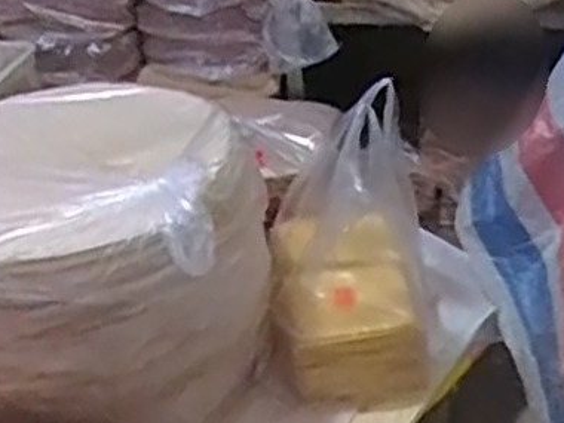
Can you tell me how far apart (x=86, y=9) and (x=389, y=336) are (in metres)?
1.029

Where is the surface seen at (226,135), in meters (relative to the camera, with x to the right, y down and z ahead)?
(-0.083, -0.113, 1.358)

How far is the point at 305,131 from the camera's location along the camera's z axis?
5.906 feet

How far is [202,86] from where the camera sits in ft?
6.837

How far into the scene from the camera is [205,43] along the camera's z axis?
2.098 m

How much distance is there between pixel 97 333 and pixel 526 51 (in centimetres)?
107.5

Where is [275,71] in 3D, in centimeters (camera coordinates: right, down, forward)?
(-1.5, -30.6, 199.7)

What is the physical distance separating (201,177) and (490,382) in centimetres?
101.8

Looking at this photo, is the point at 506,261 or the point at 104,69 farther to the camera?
the point at 104,69

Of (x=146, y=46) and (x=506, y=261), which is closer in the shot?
(x=506, y=261)

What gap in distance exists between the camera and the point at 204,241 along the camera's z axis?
1.206 metres

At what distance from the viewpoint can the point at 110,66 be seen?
2.098 meters

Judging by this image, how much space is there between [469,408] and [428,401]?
0.475m

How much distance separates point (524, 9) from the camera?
5.829 ft

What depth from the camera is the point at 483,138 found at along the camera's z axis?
1.990 m

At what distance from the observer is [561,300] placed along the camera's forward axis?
1.576 meters

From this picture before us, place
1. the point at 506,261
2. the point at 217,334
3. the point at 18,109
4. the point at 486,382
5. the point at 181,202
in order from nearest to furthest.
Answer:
1. the point at 181,202
2. the point at 217,334
3. the point at 18,109
4. the point at 506,261
5. the point at 486,382

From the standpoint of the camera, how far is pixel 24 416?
1369 millimetres

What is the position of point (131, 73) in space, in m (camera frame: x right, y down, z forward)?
(-0.349, -0.320, 2.116)

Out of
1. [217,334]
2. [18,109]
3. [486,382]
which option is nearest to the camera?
[217,334]

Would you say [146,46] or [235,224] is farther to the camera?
[146,46]

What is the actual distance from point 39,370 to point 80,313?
0.508 feet

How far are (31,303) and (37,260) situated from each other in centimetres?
7.9
